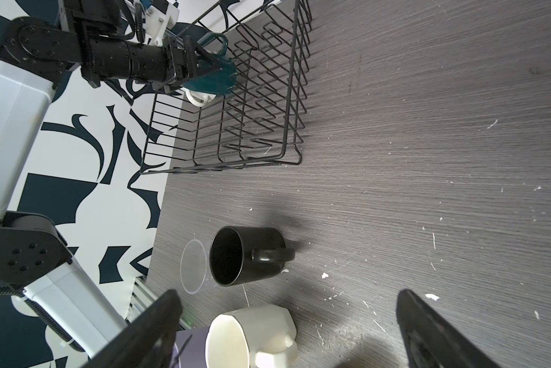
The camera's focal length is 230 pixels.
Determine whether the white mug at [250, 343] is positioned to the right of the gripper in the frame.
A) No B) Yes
A
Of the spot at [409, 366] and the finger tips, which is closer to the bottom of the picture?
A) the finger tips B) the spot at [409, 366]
B
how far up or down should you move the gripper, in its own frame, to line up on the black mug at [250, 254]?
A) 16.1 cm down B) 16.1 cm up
A
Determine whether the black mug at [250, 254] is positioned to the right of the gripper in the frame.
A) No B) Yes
A
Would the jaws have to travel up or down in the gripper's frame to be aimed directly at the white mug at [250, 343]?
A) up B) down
B
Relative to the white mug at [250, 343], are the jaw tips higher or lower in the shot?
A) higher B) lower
A
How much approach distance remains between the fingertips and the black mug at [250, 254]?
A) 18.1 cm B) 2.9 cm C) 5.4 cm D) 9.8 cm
A
